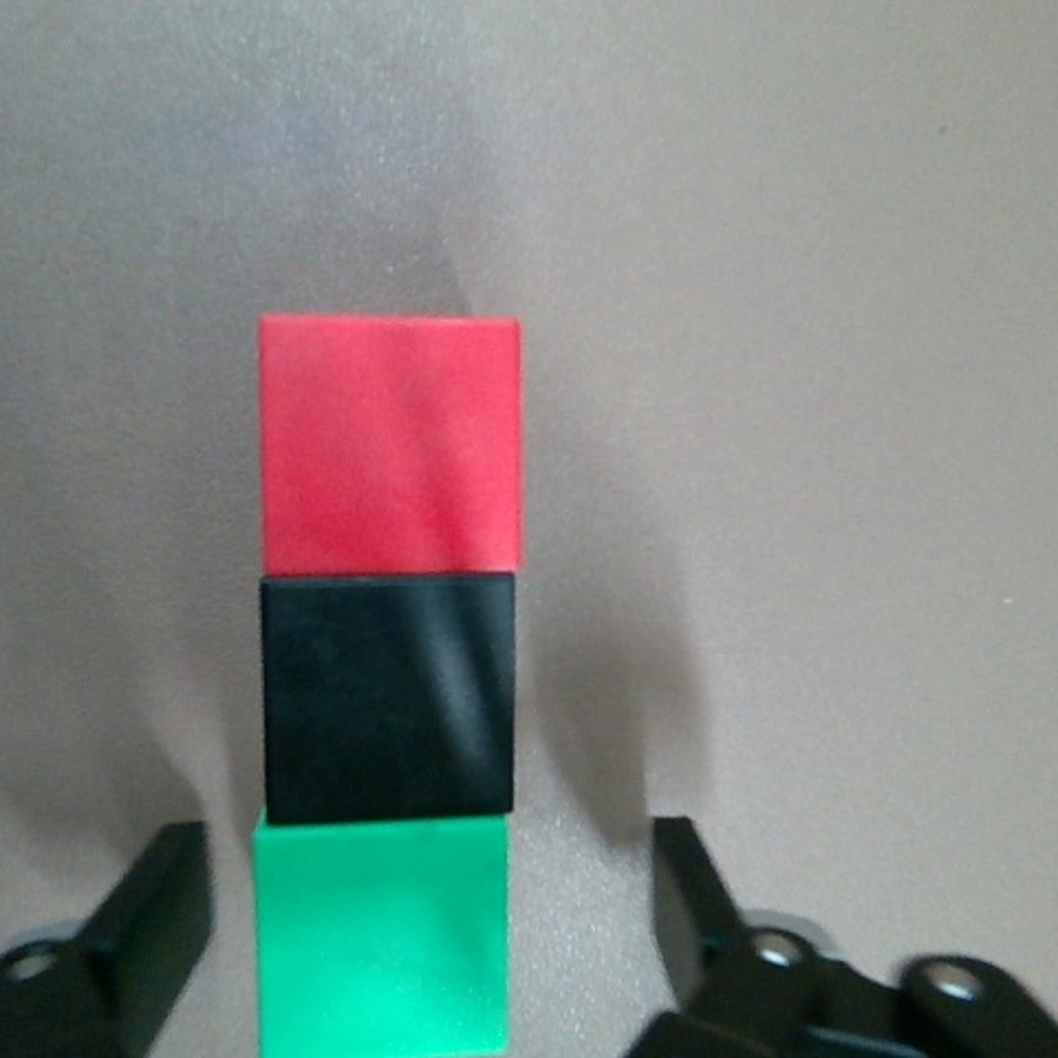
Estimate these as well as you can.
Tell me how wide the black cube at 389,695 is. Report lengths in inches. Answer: 1.3 in.
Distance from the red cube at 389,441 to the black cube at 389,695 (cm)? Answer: 3.3 cm.
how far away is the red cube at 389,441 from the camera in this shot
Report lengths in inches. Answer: 4.3 in.
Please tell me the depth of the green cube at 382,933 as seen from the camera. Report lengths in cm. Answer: 11.3 cm.
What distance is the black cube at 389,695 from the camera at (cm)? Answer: 11.1 cm.
